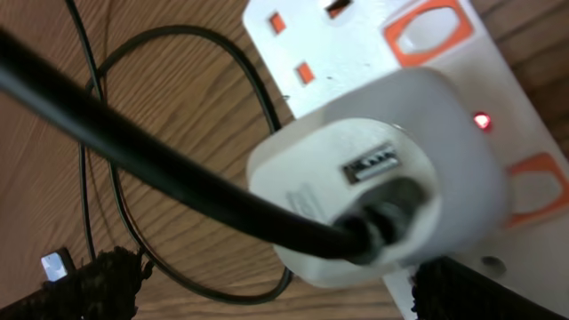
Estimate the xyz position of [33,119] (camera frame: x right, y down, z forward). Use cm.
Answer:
(-27.2, -4.3, 31.3)

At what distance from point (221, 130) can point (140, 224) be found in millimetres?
132

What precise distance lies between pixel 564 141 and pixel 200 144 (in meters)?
0.170

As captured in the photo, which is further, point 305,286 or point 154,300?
point 154,300

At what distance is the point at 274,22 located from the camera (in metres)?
0.110

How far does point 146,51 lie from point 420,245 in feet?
0.652

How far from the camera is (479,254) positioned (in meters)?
0.091

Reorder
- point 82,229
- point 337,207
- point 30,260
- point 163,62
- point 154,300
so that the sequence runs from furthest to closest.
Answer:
point 30,260, point 82,229, point 154,300, point 163,62, point 337,207

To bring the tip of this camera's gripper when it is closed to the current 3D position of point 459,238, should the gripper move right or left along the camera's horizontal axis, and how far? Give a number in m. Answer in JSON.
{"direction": "right", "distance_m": 0.041}

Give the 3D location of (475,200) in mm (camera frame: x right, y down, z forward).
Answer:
(41, 9, 61)

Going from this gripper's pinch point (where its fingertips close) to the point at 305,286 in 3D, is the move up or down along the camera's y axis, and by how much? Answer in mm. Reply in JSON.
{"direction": "down", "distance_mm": 38}

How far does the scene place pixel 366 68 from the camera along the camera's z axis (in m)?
0.095

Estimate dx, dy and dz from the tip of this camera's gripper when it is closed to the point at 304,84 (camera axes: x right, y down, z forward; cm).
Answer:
(0.9, -6.3, 1.4)

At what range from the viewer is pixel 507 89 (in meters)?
0.082

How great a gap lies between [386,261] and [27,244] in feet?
1.771

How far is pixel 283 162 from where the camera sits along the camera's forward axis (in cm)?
8.2

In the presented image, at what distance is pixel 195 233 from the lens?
0.206 m

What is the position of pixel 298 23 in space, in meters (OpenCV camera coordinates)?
(0.006, -0.050, 0.106)

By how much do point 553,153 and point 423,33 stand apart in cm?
4.9

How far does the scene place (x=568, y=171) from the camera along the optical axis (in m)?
0.078

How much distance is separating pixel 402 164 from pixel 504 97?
4.6 cm

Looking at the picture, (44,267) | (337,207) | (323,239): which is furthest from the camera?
(44,267)

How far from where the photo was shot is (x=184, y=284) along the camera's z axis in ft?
0.723

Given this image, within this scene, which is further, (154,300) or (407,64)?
(154,300)

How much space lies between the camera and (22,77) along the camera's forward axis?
2.8 cm

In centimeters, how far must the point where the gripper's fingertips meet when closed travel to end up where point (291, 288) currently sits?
8.6
